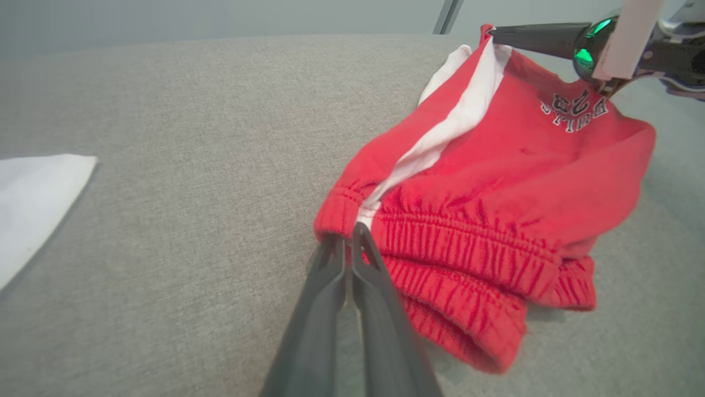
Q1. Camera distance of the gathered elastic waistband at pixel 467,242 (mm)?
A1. Its depth is about 122 mm.

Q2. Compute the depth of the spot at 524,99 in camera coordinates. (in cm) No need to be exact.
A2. Depth: 20 cm.

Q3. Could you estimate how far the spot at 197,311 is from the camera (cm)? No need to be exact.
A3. It's about 11 cm away.

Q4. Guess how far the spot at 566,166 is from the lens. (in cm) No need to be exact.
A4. The camera is 16 cm from the spot at 566,166.

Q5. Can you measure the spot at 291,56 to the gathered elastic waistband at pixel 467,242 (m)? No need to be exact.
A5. approx 0.22 m

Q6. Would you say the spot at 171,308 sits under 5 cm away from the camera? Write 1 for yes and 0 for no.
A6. 0

